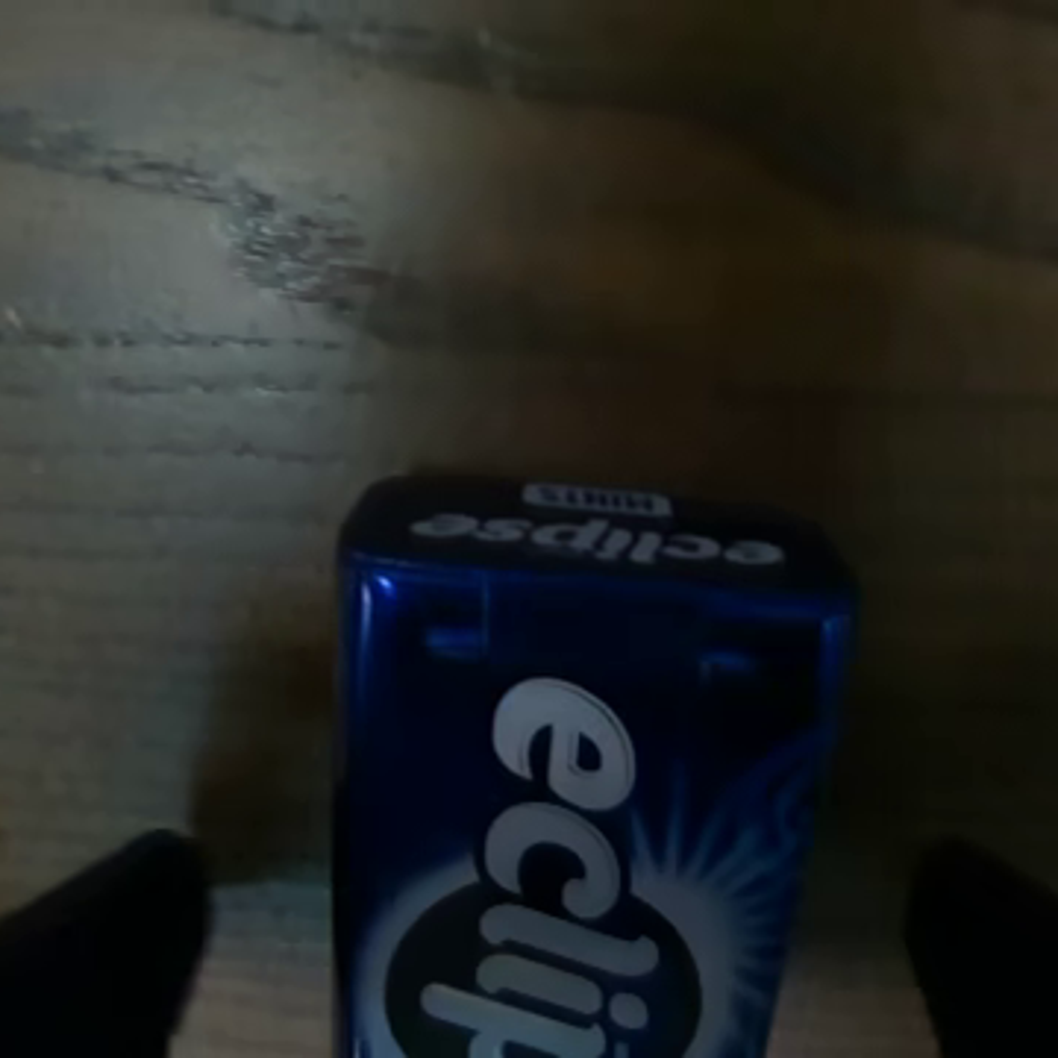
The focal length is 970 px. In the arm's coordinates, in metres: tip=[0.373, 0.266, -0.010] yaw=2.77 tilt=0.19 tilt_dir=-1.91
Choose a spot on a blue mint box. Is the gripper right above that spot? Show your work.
Blue mint box: at (586, 733)
Where the gripper would land: (576, 821)
Error right in the picture ≈ 0.000 m
Error up in the picture ≈ 0.024 m
Picture right, in the arm's axes = (cos(yaw), sin(yaw)) = (cos(2.77), sin(2.77)) = (-0.932, 0.363)
Picture up, in the arm's axes = (-sin(yaw), cos(yaw)) = (-0.363, -0.932)
Move = error right · picture right + error up · picture up = 0.000 · (-0.932, 0.363) + 0.024 · (-0.363, -0.932) = (-0.009, -0.022) m
Goal = tip + move = (0.373, 0.266) + (-0.009, -0.022) = (0.364, 0.244) m
Distance to move = √((-0.009)² + (-0.022)²) = 0.024 m
Lined up (within 0.02 m)? 0.024 ≥ 0.02, so no
